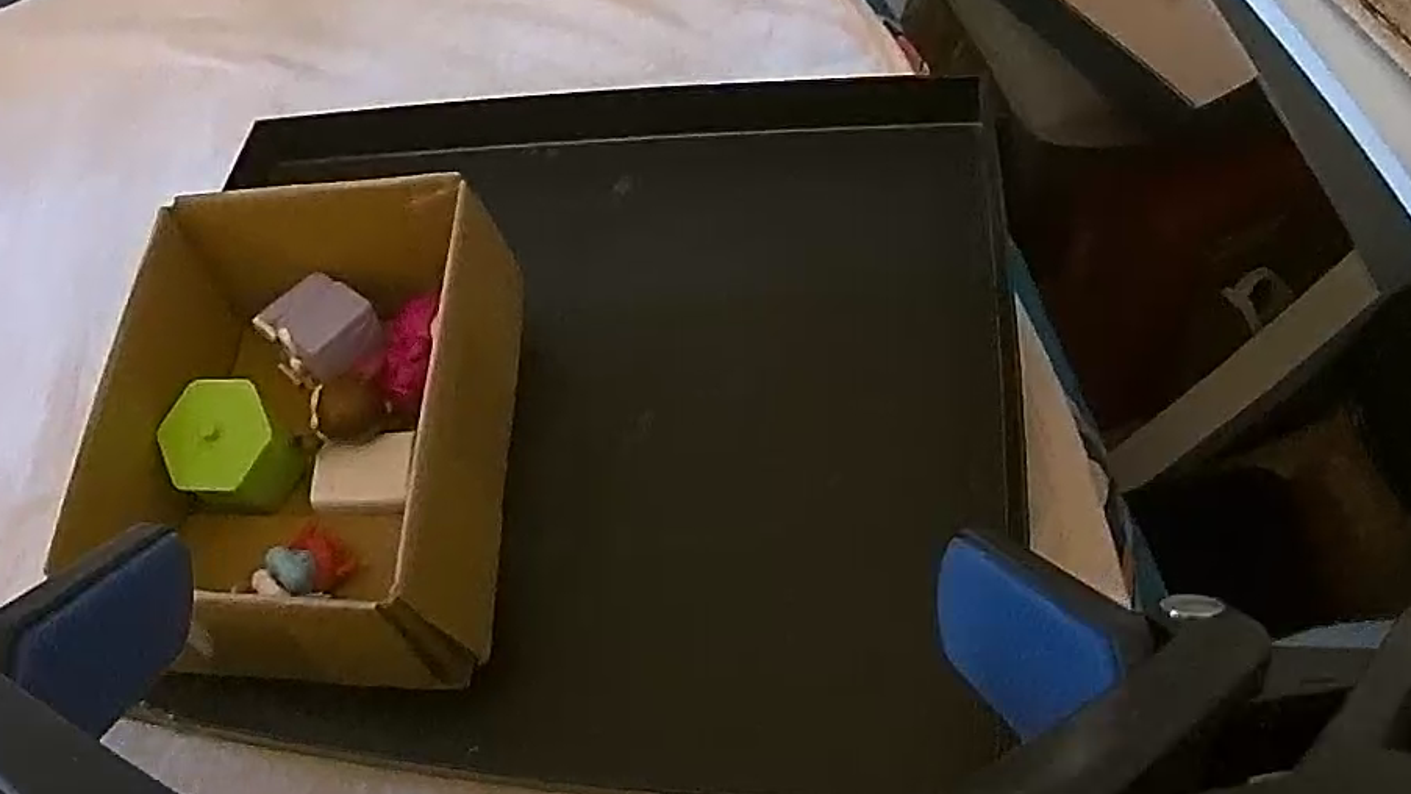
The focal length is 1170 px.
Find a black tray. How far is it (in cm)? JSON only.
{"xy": [766, 361], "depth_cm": 54.3}
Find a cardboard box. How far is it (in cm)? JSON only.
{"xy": [411, 624], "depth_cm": 41.7}
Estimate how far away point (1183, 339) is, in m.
0.845
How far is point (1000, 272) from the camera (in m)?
0.528
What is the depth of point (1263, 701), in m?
0.071
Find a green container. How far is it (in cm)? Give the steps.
Location: (219, 439)
Edge pixels: (183, 389), (268, 512)
Size in pixels = √((268 − 183)² + (512 − 389)²) = 150 px
Real size ≈ 7.0 cm
Depth = focal length × real size ÷ size in pixels = 1170 × 7.0 ÷ 150 = 54.6 cm
